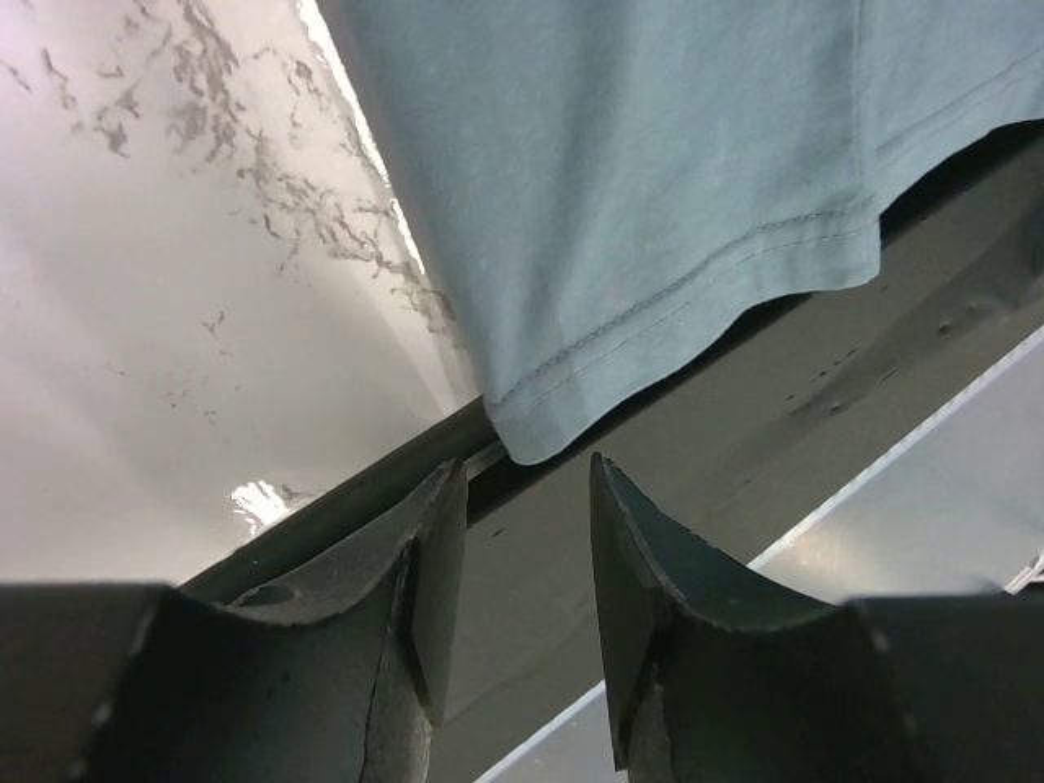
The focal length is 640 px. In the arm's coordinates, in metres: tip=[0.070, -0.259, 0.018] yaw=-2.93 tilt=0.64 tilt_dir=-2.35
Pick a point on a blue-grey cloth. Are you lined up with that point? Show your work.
Blue-grey cloth: at (622, 172)
Where the gripper would land if lowered straight down: (507, 457)
Error right in the image ≈ 0.032 m
Error up in the image ≈ 0.063 m
Image right, in the arm's axes = (cos(yaw), sin(yaw)) = (cos(-2.93), sin(-2.93)) = (-0.978, -0.210)
Image up, in the arm's axes = (-sin(yaw), cos(yaw)) = (0.210, -0.978)
Move = error right * image right + error up * image up = 0.032 * (-0.978, -0.210) + 0.063 * (0.210, -0.978) = (-0.018, -0.068) m
Goal = tip + move = (0.070, -0.259) + (-0.018, -0.068) = (0.052, -0.327) m
Distance to move = sqrt((-0.018)^2 + (-0.068)^2) = 0.070 m
Lined up (within 0.02 m)? 0.070 >= 0.02, so no
